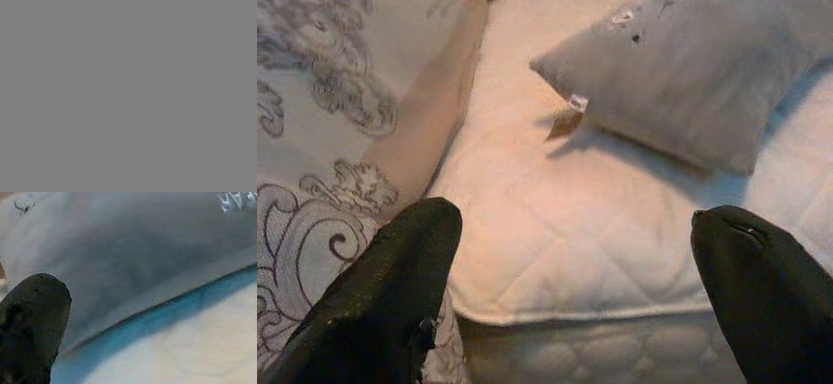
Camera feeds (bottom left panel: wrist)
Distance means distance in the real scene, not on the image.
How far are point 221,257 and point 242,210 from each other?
0.055 m

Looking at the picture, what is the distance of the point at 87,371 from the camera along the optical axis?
0.340m

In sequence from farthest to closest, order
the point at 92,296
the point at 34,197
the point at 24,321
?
the point at 34,197 > the point at 92,296 > the point at 24,321

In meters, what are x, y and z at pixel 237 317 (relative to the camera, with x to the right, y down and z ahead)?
(0.121, 0.033, 0.369)

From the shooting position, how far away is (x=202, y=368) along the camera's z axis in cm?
32.6

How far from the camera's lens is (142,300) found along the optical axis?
0.332 m

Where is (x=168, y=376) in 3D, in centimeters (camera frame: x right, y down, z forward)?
(3.9, 8.5, 32.4)

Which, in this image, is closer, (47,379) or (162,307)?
(47,379)

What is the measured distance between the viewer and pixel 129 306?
32.6 centimetres

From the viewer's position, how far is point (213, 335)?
0.355 metres

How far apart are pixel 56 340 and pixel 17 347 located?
0.79 inches

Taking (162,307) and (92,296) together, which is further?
(162,307)

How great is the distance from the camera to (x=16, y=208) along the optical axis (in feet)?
1.211

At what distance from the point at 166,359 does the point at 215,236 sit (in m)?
0.135

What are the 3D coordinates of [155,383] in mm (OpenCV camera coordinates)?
(26, 90, 322)

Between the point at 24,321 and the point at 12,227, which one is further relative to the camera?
the point at 12,227

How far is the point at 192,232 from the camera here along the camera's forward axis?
329 millimetres

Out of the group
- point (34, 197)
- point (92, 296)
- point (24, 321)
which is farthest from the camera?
point (34, 197)

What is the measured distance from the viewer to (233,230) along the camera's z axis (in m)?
0.346

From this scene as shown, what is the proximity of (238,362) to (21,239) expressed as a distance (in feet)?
0.797

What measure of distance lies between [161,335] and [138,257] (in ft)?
0.320

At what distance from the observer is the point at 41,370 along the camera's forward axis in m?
0.080

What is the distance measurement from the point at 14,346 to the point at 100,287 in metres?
0.231
